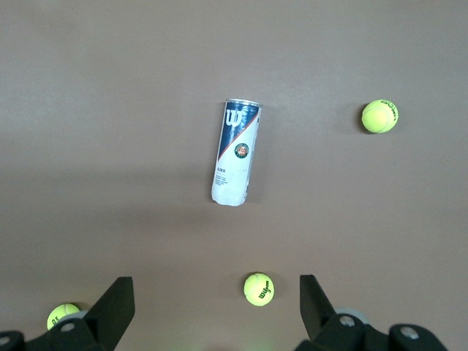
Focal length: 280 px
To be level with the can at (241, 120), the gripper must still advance 39.7 centimetres.
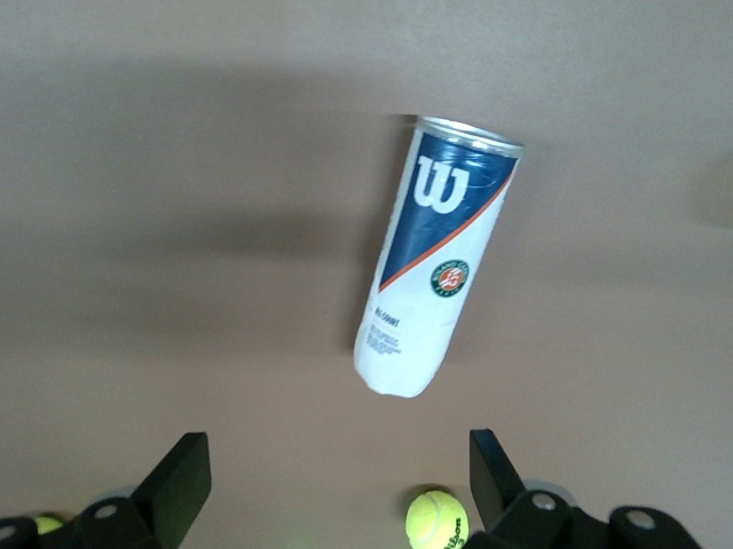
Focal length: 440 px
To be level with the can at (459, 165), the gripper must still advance 12.8 centimetres.
